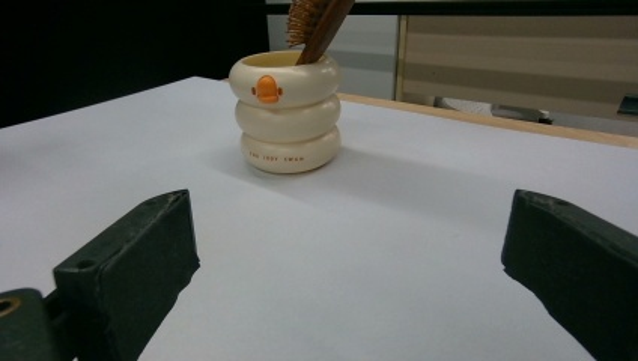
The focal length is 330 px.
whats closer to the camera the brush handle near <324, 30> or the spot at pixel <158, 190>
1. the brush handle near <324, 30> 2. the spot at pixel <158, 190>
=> 1
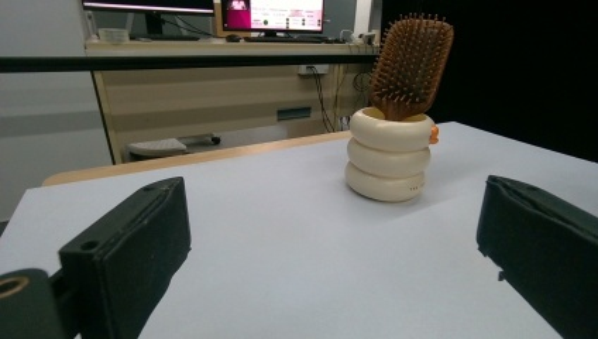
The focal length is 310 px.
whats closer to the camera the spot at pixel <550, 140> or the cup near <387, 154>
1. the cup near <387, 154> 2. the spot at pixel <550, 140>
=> 1
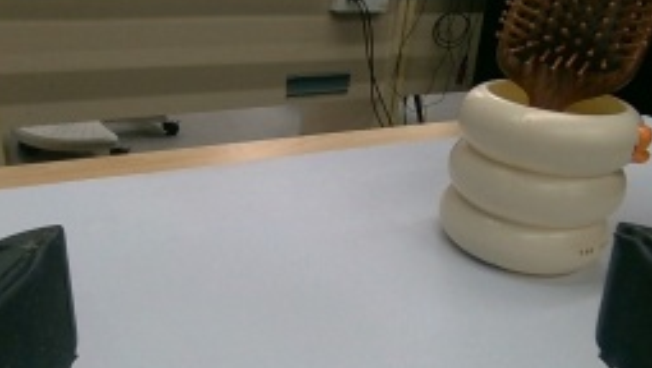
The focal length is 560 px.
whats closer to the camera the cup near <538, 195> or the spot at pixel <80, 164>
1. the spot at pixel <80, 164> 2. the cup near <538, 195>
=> 2
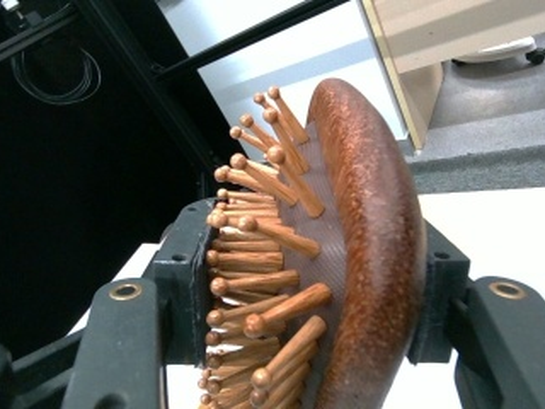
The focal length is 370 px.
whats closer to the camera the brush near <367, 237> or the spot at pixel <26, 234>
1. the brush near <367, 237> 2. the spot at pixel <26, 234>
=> 1
